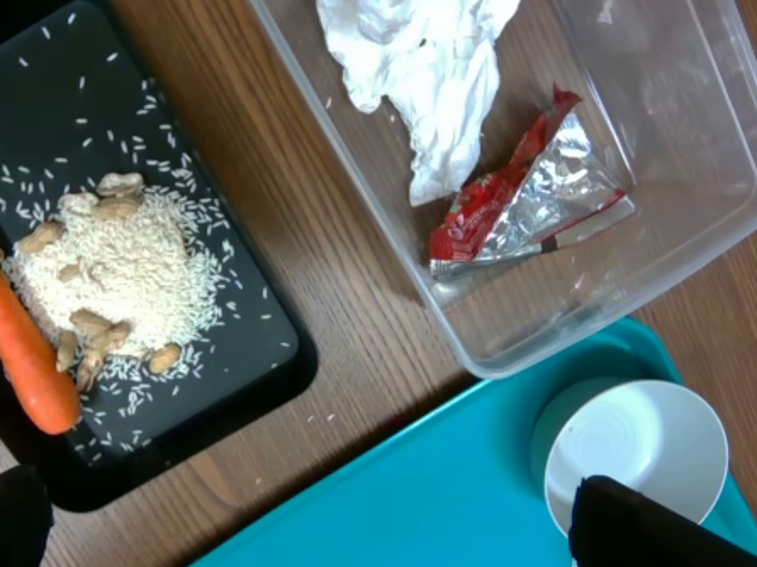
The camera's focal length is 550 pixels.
To move the carrot onto the spot of the foil wrapper by the shortest path, which way does it go in the image, right or left? Answer: right
Suppose the picture is spun 180°: on which side of the foil wrapper does the carrot land, right or left? Answer: right
If a loop walks image rows from top to bottom, which of the carrot or the foil wrapper does it hit last? Answer: the carrot
Cutting away the image from the bottom up, is the carrot gone before the foil wrapper? Answer: yes
